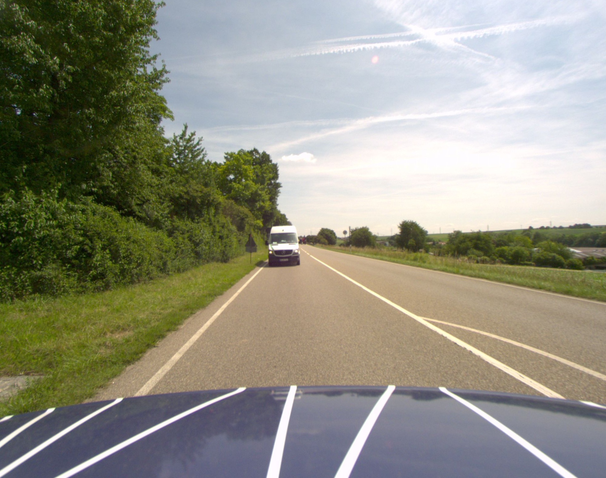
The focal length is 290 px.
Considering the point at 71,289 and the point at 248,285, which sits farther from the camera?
the point at 248,285

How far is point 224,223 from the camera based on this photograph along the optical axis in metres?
22.7

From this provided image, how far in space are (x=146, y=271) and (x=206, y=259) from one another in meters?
7.05

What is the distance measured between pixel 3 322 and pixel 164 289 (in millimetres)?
4454

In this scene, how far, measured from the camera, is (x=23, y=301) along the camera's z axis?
626 cm

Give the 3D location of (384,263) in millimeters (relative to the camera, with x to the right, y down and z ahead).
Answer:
(5806, 1757, 21083)

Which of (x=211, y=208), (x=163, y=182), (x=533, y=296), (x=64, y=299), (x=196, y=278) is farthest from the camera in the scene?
(x=211, y=208)

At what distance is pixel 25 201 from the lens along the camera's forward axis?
6.54 metres

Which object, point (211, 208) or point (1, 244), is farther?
point (211, 208)

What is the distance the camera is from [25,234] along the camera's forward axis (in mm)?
6340

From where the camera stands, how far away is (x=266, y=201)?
4791 cm

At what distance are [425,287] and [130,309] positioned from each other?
903 cm

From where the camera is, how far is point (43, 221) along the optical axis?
6.83 meters

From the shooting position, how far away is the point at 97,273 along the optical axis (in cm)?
800

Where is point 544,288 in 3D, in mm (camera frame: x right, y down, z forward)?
(7515, 1566, 9338)

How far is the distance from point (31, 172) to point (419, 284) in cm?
1209

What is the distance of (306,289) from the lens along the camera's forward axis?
9622 mm

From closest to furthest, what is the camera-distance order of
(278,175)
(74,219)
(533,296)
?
(74,219) < (533,296) < (278,175)

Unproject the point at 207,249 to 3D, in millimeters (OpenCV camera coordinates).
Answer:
(-5386, 623, 16021)

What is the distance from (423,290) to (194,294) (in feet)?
24.0

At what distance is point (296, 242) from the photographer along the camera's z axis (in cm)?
2038

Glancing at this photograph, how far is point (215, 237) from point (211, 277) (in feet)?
24.3

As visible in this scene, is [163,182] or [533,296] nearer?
[533,296]
